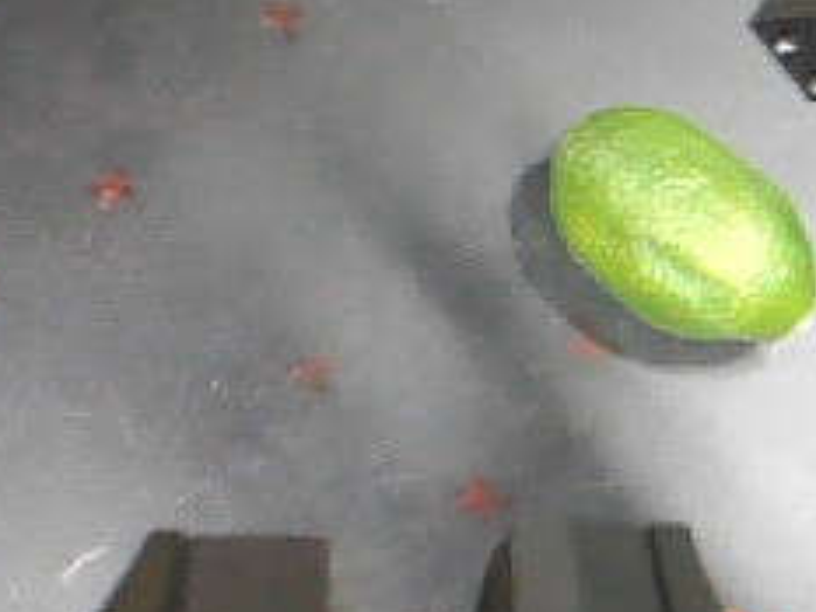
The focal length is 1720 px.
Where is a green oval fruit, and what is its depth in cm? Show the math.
Position in the image: (660, 215)
Opposite edges: (561, 140), (802, 321)
Size in the image = √((802 - 561)² + (321 - 140)²) = 301 px
True size ≈ 8.2 cm
Distance from the camera = focal length · true size / size in the image = 1720 · 8.2 / 301 = 46.9 cm
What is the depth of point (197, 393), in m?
0.482
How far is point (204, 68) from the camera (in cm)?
51.4
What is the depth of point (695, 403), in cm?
49.5
